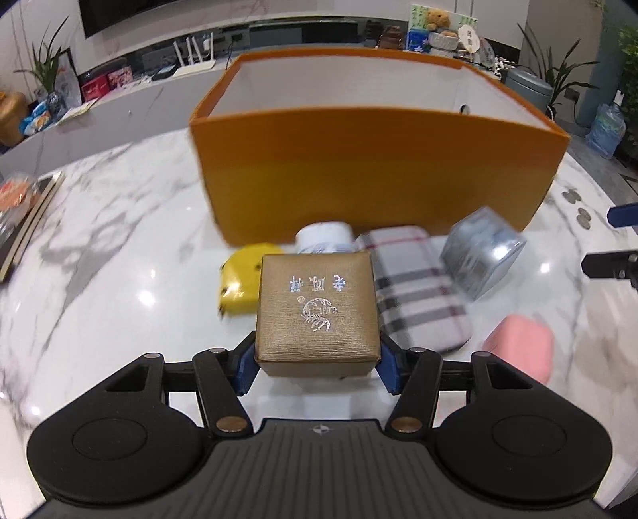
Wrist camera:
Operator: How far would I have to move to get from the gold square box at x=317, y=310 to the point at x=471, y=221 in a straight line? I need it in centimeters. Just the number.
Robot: 14.0
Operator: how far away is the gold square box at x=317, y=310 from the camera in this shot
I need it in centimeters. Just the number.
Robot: 12.8
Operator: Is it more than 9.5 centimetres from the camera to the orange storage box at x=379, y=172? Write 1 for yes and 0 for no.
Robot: 1
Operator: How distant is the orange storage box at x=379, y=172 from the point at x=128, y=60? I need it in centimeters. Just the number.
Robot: 170.6
